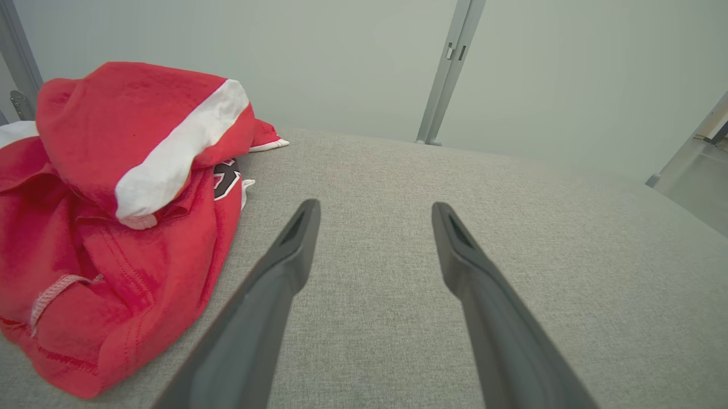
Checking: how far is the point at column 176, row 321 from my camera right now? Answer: Depth: 15.8 cm.
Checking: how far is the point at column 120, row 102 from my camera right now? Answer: Depth: 21.1 cm.
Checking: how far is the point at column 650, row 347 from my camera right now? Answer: Depth: 21.9 cm.
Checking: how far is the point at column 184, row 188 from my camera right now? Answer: Depth: 20.2 cm.
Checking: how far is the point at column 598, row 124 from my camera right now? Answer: Depth: 82.0 cm.
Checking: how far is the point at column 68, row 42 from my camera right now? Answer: Depth: 55.7 cm.
